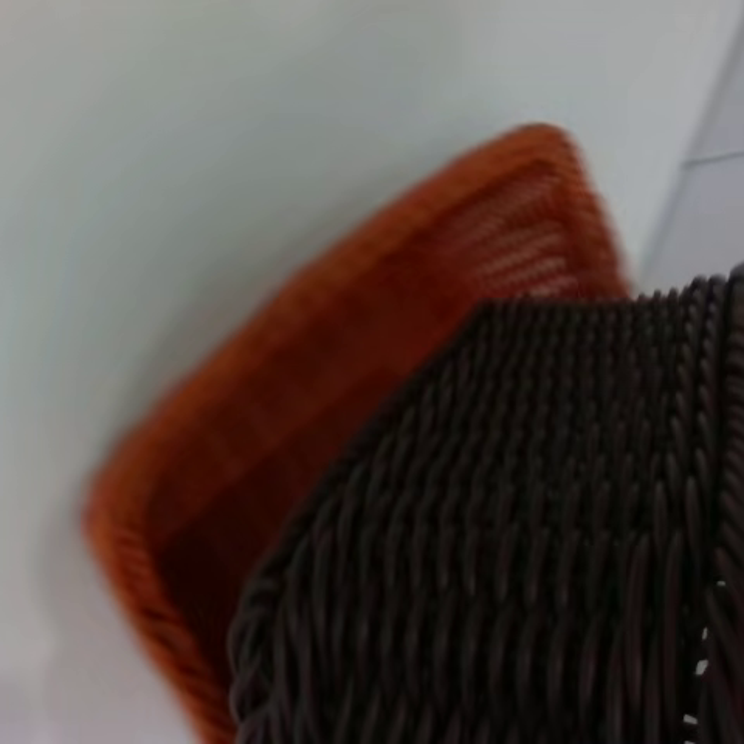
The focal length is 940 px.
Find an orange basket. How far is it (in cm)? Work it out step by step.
Pixel: (295, 419)
Opposite edges: (138, 634), (571, 142)
Size in the image = √((571 − 138)² + (634 − 142)²) = 655 px
Actual size ≈ 30.3 cm
Distance = focal length × actual size / size in the image = 940 × 30.3 / 655 = 43.5 cm
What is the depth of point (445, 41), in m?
0.506
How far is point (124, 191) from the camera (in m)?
0.389
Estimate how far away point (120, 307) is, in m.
0.387
